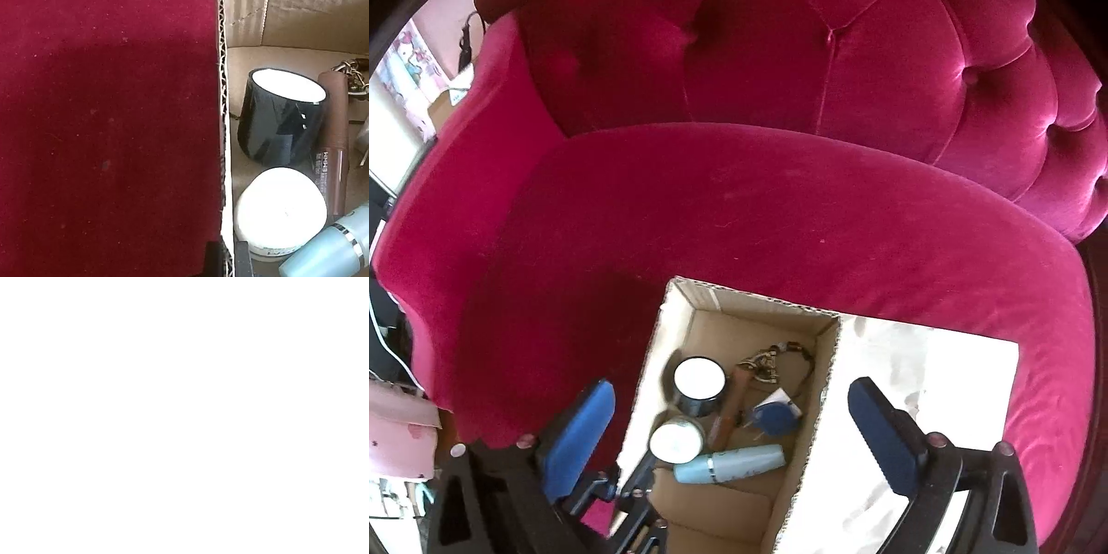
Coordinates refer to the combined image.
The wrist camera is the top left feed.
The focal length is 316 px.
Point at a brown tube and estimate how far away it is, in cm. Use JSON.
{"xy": [333, 143], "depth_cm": 14.3}
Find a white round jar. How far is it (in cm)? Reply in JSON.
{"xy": [280, 213], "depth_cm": 11.9}
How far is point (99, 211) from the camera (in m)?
0.15
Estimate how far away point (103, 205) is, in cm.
15.2
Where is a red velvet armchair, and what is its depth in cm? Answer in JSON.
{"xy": [51, 134], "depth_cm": 16.7}
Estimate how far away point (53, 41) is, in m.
0.20
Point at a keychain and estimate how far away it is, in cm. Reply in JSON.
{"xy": [357, 75], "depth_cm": 16.8}
